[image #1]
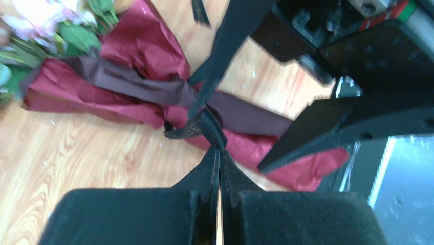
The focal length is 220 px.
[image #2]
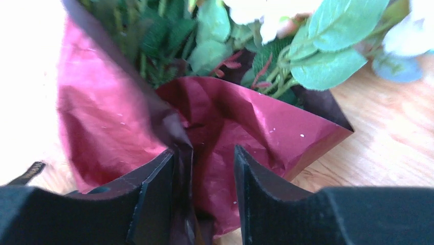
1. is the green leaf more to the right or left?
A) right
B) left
A
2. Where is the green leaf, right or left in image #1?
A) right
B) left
B
